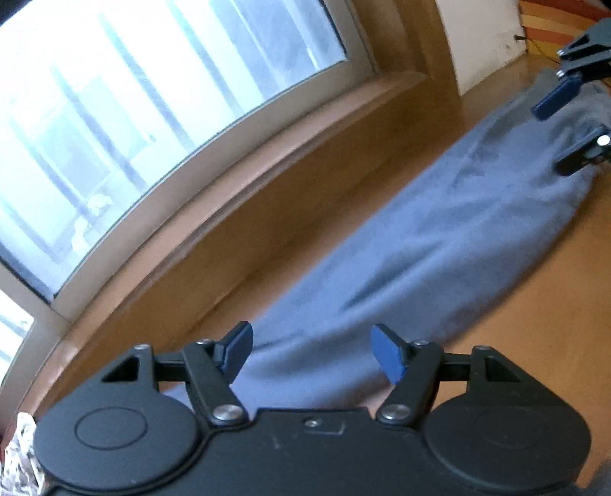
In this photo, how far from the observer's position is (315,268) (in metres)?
0.29

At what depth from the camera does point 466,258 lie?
0.20 m

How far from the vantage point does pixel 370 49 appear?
1.308 ft

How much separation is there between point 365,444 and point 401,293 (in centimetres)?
17.6

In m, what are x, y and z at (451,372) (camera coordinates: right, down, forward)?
(0.050, 0.040, 0.087)

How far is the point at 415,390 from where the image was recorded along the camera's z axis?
0.07 metres

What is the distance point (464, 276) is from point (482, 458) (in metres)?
0.18

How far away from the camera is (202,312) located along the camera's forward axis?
30.6cm

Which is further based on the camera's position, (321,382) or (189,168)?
(189,168)

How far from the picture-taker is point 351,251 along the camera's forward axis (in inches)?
11.20

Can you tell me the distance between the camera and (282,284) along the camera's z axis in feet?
0.98

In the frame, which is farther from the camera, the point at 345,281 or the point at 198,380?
the point at 345,281

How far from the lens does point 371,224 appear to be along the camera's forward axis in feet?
0.97

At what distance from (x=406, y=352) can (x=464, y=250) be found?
14.9 cm

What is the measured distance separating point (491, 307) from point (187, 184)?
36.0 centimetres

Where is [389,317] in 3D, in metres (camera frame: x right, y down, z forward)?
(0.059, 0.042, 0.209)

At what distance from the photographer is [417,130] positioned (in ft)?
1.22

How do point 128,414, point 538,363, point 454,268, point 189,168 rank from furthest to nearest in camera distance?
1. point 189,168
2. point 454,268
3. point 538,363
4. point 128,414

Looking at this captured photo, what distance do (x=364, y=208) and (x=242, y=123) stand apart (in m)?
0.20

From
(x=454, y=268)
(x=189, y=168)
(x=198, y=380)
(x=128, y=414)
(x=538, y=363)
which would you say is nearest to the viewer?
(x=128, y=414)

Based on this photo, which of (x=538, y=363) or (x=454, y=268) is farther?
(x=454, y=268)

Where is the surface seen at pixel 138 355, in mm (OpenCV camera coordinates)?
(-59, 32, 81)

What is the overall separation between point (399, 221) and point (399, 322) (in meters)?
0.12
